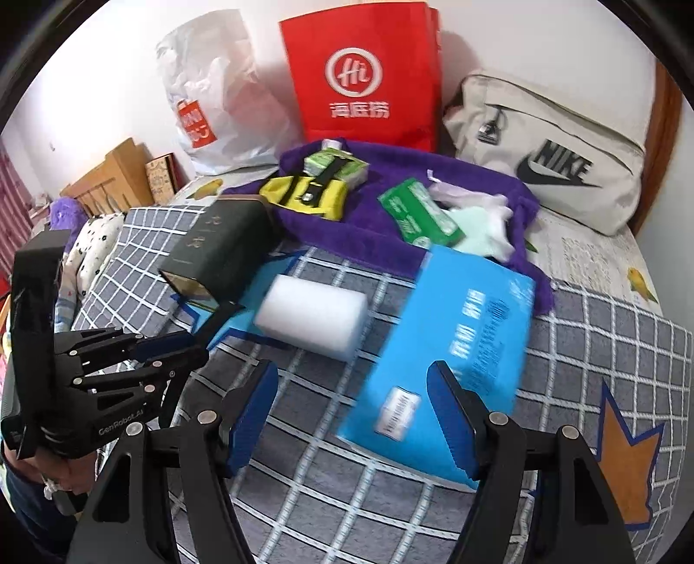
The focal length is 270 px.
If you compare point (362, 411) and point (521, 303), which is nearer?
point (362, 411)

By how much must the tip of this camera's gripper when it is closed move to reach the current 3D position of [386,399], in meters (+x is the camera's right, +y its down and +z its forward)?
(0.017, 0.019, 0.004)

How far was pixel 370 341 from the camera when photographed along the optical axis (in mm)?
219

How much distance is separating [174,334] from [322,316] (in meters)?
0.126

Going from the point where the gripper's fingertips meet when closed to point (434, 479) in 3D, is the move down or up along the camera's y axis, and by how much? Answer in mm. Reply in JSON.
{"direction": "down", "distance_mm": 60}

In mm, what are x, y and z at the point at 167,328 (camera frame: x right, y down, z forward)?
(-206, 37, 244)

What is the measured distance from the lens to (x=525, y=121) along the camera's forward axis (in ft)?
0.813

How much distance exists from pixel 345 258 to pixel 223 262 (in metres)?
0.120

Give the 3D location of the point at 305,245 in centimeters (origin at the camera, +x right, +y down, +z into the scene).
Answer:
(-5.2, -5.4, 28.9)

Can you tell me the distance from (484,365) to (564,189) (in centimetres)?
31.5

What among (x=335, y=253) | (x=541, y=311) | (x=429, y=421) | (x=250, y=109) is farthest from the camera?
(x=250, y=109)

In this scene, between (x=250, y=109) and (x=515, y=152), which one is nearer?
(x=515, y=152)

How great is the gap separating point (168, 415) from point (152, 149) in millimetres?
946

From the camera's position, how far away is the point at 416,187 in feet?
0.965

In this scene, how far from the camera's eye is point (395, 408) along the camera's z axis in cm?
12.9

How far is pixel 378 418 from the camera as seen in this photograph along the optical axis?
0.420ft

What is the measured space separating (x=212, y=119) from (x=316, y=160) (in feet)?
0.688

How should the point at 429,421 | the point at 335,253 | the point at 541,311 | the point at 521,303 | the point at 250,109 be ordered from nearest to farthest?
the point at 429,421, the point at 521,303, the point at 541,311, the point at 335,253, the point at 250,109

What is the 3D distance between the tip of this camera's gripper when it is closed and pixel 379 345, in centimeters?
8.9

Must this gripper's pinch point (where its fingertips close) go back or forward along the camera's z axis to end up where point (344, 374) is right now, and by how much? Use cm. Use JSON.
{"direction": "forward", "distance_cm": 7.5}

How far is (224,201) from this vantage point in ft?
0.869

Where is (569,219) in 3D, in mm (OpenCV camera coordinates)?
(323, -113, 289)

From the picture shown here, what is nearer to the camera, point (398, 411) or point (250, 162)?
point (398, 411)

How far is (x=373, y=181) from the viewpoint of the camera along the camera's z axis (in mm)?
353

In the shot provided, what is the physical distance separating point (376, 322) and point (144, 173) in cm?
99.5

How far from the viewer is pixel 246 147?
39.1 cm

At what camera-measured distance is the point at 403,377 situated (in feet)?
0.458
